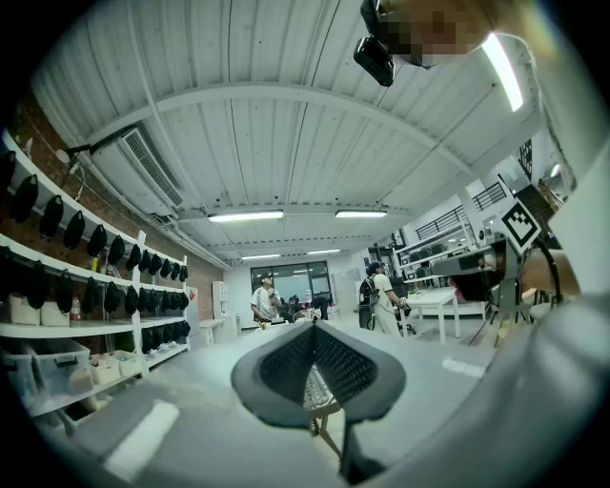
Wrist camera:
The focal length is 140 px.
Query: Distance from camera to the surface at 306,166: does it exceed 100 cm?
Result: Yes.
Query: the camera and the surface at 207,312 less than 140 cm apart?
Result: No.
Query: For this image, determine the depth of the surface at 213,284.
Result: 407.3 cm.
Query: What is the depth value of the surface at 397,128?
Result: 110.5 cm.
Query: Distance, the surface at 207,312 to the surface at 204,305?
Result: 24.9 cm.
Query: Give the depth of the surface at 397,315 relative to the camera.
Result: 244.5 cm.
